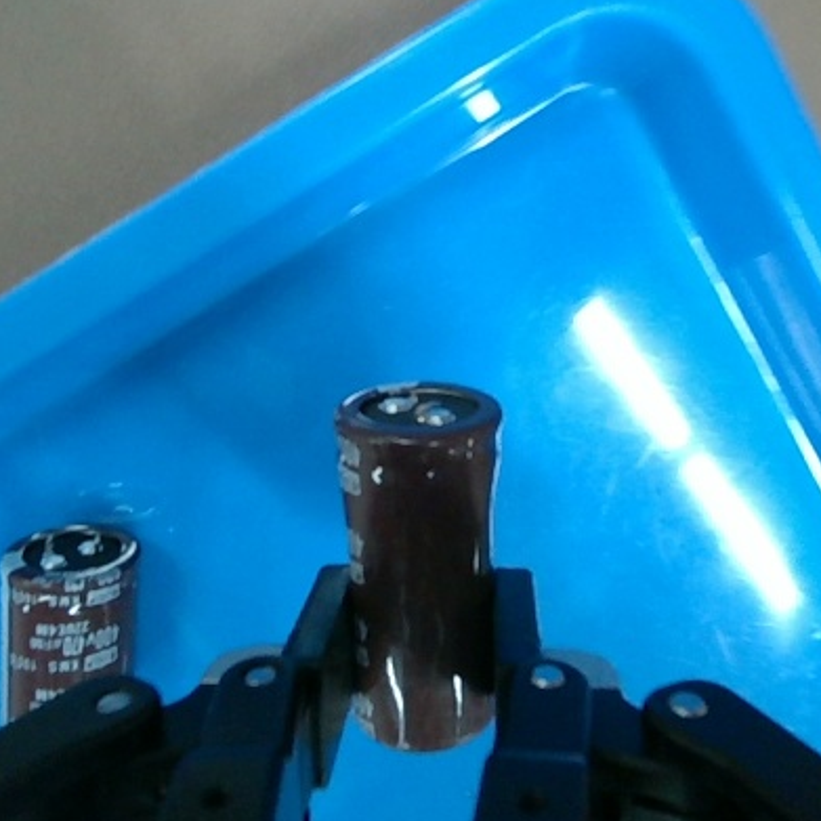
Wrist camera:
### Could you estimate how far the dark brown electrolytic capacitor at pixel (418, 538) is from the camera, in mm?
About 137 mm

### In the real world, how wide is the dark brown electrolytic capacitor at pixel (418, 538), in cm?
About 2.5 cm

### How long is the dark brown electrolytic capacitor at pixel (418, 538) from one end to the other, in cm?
About 6.6 cm

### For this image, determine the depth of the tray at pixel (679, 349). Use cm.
About 20.4 cm

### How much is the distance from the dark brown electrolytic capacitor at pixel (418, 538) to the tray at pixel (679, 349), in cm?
About 9.5 cm

